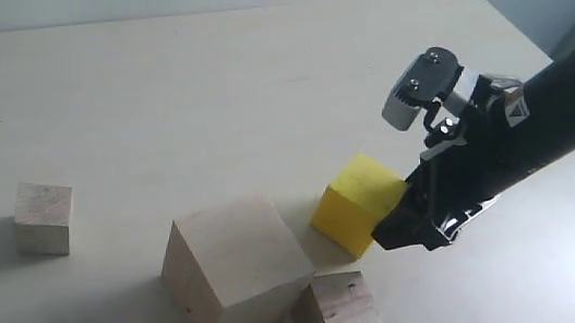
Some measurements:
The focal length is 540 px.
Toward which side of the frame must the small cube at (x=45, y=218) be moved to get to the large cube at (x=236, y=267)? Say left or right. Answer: right
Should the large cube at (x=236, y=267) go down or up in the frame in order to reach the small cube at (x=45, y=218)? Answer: up
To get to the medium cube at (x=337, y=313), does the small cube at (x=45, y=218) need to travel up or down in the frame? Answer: down
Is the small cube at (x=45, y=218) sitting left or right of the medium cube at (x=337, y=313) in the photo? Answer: left
